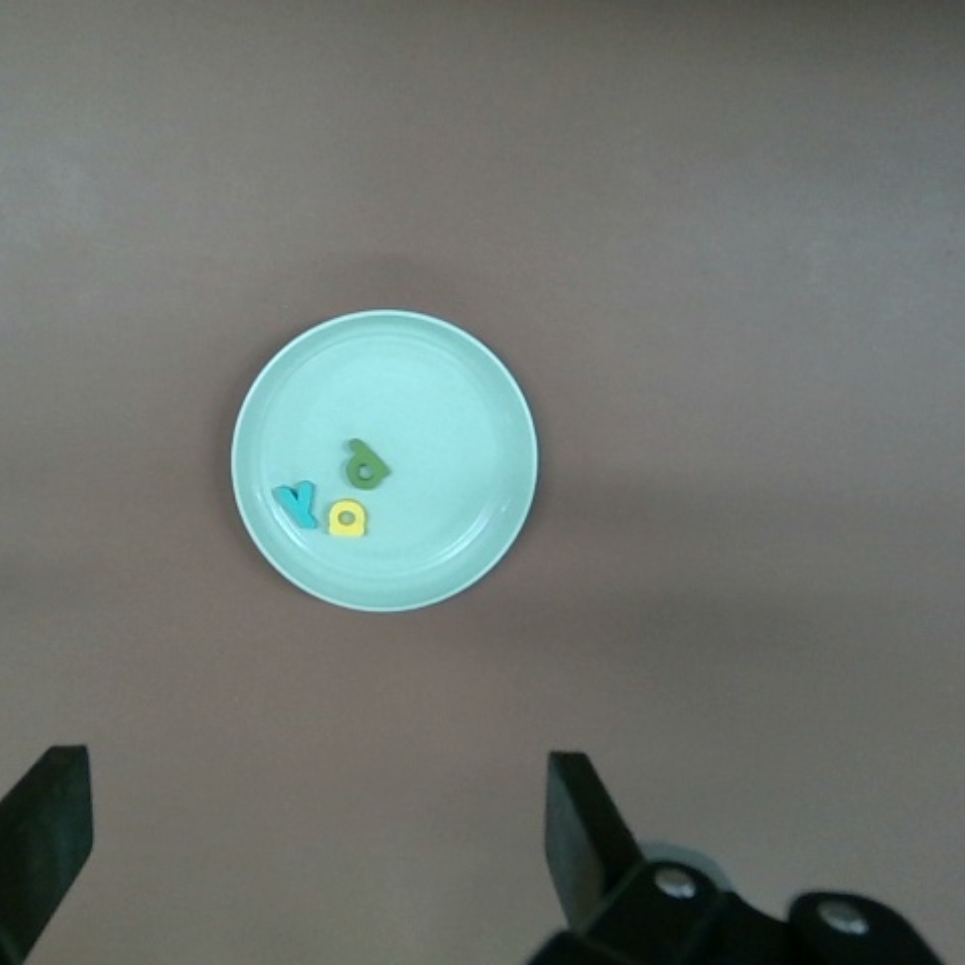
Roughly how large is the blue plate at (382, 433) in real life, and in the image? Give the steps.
True size ≈ 19.7 cm
Edge pixels: (232, 460), (535, 460)
Size in pixels = 535 - 232 = 303 px
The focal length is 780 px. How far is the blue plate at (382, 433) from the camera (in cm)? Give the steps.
Distance from the camera = focal length × true size / size in pixels = 780 × 19.7 / 303 = 50.7 cm
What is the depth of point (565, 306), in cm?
51.1
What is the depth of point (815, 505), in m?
0.544
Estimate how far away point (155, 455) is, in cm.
52.6
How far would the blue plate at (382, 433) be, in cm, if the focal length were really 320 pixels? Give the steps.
Distance from the camera = focal length × true size / size in pixels = 320 × 19.7 / 303 = 20.8 cm
